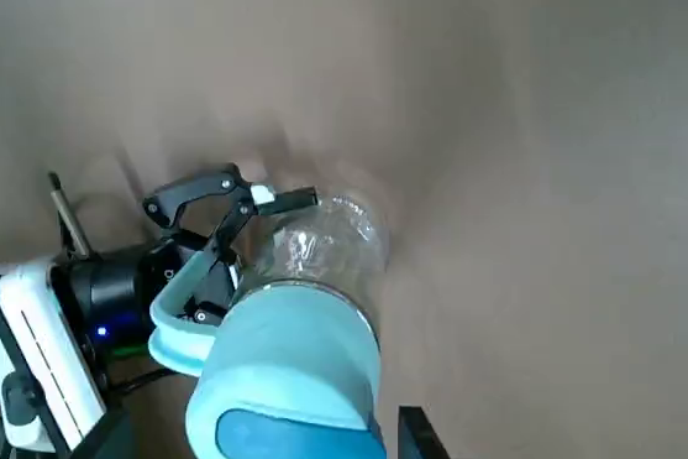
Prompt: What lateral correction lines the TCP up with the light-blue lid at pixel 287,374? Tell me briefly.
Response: Best guess: 0.7 centimetres to the right.

